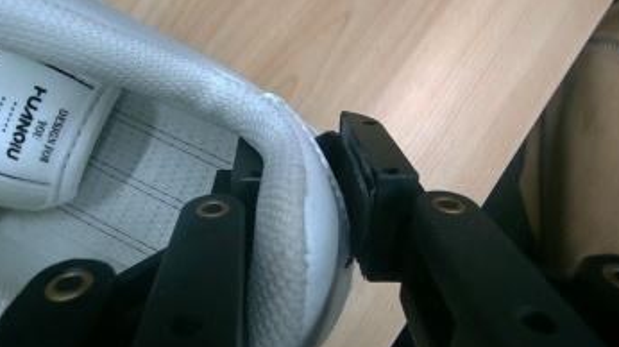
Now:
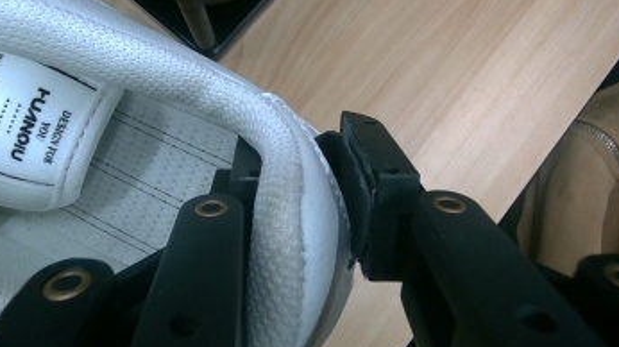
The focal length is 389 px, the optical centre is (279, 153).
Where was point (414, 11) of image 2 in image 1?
out of view
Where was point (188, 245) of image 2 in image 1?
on the gripper
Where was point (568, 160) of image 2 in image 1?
[587, 83]
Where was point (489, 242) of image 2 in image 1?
on the gripper
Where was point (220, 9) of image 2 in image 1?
out of view
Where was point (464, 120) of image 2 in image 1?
[467, 23]
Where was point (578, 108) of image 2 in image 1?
[606, 10]
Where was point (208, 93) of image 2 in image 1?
moved
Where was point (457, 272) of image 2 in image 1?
on the gripper
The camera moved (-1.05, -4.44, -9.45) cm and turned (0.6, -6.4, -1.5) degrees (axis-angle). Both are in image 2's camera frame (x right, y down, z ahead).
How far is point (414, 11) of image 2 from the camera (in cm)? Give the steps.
In image 1: out of view, so can't triangulate
Estimated depth: about 31.6 cm
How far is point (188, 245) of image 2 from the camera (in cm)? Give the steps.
In image 1: it moves with the camera, so can't triangulate
Estimated depth: about 6.6 cm
